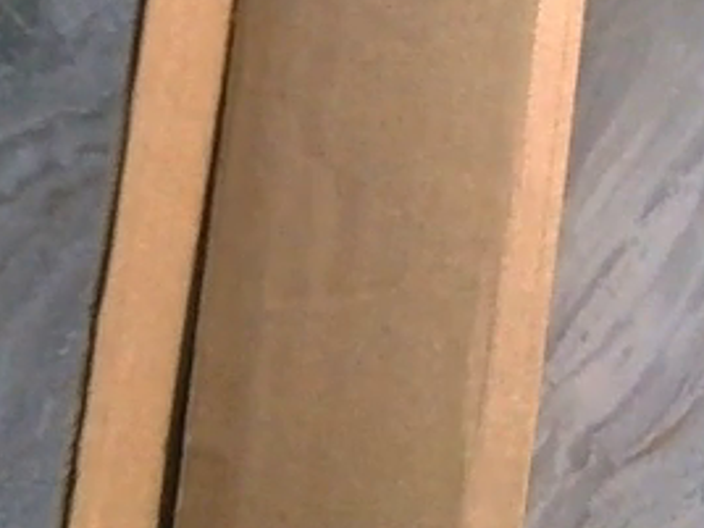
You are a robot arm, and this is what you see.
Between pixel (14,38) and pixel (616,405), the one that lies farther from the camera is pixel (14,38).
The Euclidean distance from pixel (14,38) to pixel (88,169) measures 5.7 cm.
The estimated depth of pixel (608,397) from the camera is 29.8 cm.
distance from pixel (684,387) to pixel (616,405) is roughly 1.9 cm
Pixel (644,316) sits 30.0 cm from the camera.
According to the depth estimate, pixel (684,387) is 29.5 cm from the camera.
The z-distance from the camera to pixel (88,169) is 33.7 cm.
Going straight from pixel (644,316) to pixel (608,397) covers 2.5 cm.
